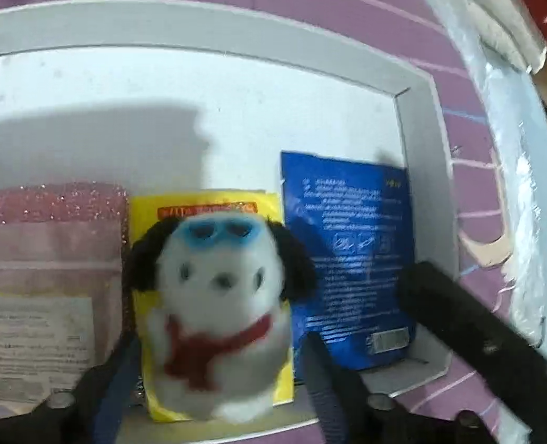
Quick one: pixel <178, 30> or pixel <458, 157>, which is farther out from the camera? Answer: Pixel <458, 157>.
From where this photo was taken, how far away is pixel <241, 170>? No need to be exact. Answer: 7 in.
How far away from the viewer does pixel <254, 62> sit? No need to be exact. Answer: 7 in.
Quick one: depth of pixel <240, 427>? No need to be exact. Answer: 5 in.
Need depth of pixel <89, 303> from the camera. No need to be exact. Answer: 4 in.
